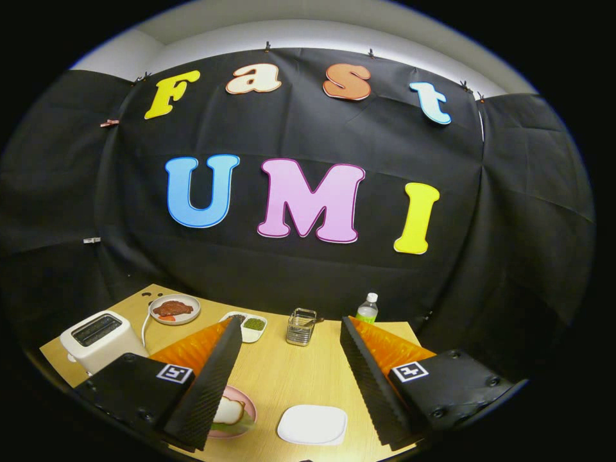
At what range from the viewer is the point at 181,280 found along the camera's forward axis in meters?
0.789

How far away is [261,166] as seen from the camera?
0.711 m

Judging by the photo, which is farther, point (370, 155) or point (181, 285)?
point (181, 285)

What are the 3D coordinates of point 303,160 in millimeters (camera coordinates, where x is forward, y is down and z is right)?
(710, -287, -14)

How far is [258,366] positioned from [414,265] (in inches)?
27.12

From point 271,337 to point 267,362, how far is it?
4.85 inches

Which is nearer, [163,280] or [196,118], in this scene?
[196,118]

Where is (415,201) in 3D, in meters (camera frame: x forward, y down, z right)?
(0.724, -0.133, 0.411)

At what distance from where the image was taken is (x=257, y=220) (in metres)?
0.736

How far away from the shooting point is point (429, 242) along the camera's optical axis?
74.4cm

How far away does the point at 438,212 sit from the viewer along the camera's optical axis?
0.728 meters

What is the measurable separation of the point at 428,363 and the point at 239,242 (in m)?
0.750

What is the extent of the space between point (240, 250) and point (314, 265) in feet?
0.924

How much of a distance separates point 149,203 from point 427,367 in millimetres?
1034

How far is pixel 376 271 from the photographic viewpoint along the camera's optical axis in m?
0.756

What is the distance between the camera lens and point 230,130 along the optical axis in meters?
0.696

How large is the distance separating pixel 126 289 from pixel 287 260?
0.941 metres

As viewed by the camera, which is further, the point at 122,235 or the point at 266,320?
the point at 122,235

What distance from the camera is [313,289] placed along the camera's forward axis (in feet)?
2.521

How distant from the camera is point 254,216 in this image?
73.5cm

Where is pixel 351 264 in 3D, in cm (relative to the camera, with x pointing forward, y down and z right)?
(75.3, 14.0, 16.0)
